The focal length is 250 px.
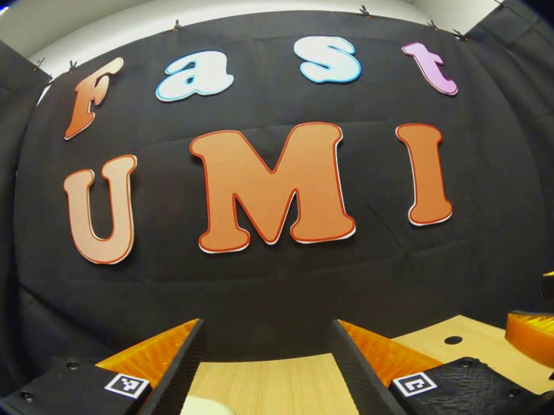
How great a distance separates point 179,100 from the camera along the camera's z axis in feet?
1.958

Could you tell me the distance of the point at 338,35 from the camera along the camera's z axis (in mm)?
622

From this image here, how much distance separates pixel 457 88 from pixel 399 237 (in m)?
0.651

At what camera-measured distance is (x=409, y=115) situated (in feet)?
1.972

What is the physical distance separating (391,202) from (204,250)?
19.43 inches

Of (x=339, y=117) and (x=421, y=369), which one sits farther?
(x=339, y=117)

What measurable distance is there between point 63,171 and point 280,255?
0.749 m

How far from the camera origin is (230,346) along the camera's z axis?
22.76 inches

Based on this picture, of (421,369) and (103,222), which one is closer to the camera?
(421,369)

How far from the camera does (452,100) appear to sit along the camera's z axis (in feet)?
2.007

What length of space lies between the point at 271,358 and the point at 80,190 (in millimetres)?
799

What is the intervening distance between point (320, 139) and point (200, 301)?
1.850 feet

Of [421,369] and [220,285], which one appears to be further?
[220,285]

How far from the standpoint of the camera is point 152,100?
595 mm

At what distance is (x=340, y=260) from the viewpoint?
0.590 metres

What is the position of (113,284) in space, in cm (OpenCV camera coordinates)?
(-47.1, 24.7, 56.9)

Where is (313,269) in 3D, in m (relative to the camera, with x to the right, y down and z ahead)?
(0.092, 0.173, 0.591)

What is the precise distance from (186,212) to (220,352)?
46.0 centimetres

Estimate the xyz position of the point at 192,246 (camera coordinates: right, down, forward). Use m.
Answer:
(-0.211, 0.109, 0.584)

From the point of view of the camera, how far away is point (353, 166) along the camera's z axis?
23.51 inches

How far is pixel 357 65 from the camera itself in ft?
2.012
